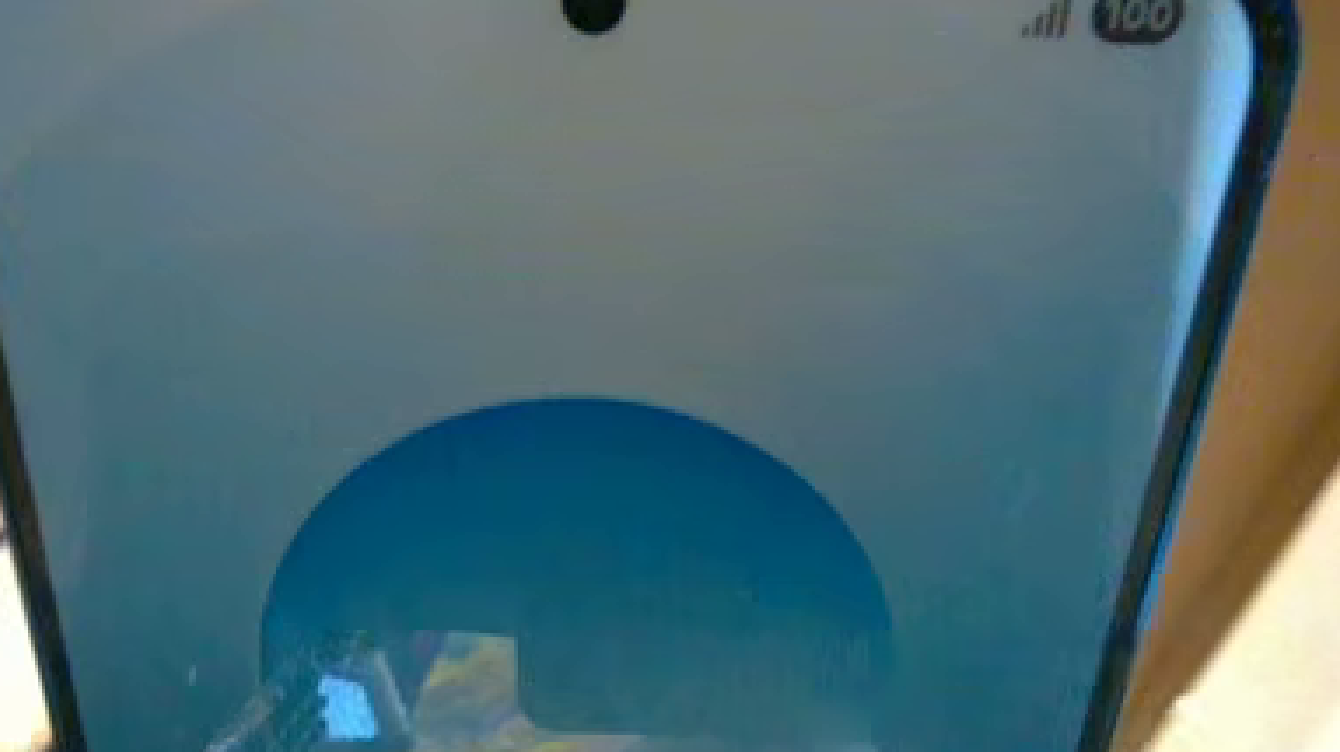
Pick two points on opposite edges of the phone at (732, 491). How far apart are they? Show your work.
True span ≈ 7.7 cm
Endpoints: (1, 491), (1177, 491)
Apparent span = 1177 − 1 = 1176 px
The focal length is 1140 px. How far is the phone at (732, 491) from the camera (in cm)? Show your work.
Distance from the camera = focal length × true span ÷ apparent span = 1140 × 7.7 ÷ 1176 = 7.5 cm
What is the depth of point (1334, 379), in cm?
92.5
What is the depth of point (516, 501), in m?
0.075
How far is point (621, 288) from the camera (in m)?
0.070
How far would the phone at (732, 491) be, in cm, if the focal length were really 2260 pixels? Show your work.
Distance from the camera = focal length × true span ÷ apparent span = 2260 × 7.7 ÷ 1176 = 14.8 cm
